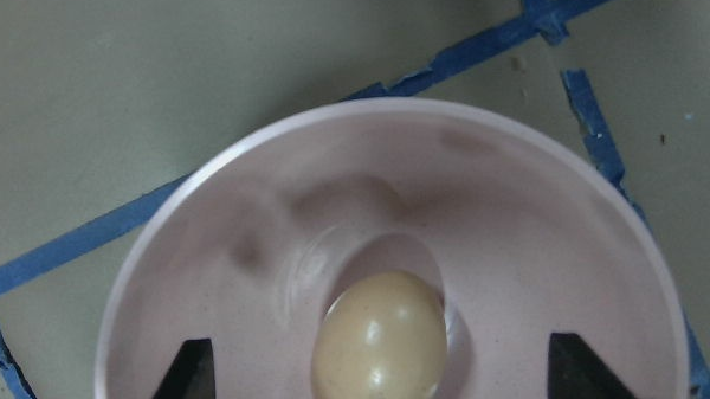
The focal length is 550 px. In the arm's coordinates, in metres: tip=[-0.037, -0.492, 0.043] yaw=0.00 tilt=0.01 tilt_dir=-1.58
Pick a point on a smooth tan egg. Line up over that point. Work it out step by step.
Smooth tan egg: pixel (379, 343)
Spot straight below the gripper: (374, 336)
Offset right in the image ~ 0.002 m
Offset up in the image ~ -0.002 m
Image right, in the arm's axes = (cos(yaw), sin(yaw)) = (cos(0.00), sin(0.00)) = (1.000, 0.000)
Image up, in the arm's axes = (-sin(yaw), cos(yaw)) = (0.000, 1.000)
Move = offset right * image right + offset up * image up = 0.002 * (1.000, 0.000) + (-0.002) * (0.000, 1.000) = (0.002, -0.002) m
Target = tip + move = (-0.037, -0.492) + (0.002, -0.002) = (-0.035, -0.494) m
Distance to move = sqrt(0.002**2 + (-0.002)**2) = 0.003 m
Lined up before moving (within 0.02 m)? 0.003 < 0.02, so yes
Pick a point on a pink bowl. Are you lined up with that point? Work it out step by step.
Pink bowl: pixel (226, 212)
Spot straight below the gripper: (374, 336)
Offset right in the image ~ -0.044 m
Offset up in the image ~ 0.040 m
Image right, in the arm's axes = (cos(yaw), sin(yaw)) = (cos(0.00), sin(0.00)) = (1.000, 0.000)
Image up, in the arm's axes = (-sin(yaw), cos(yaw)) = (0.000, 1.000)
Move = offset right * image right + offset up * image up = -0.044 * (1.000, 0.000) + 0.040 * (0.000, 1.000) = (-0.044, 0.040) m
Target = tip + move = (-0.037, -0.492) + (-0.044, 0.040) = (-0.081, -0.452) m
Distance to move = sqrt((-0.044)**2 + 0.040**2) = 0.059 m
Lined up (within 0.02 m)? 0.059 >= 0.02, so no
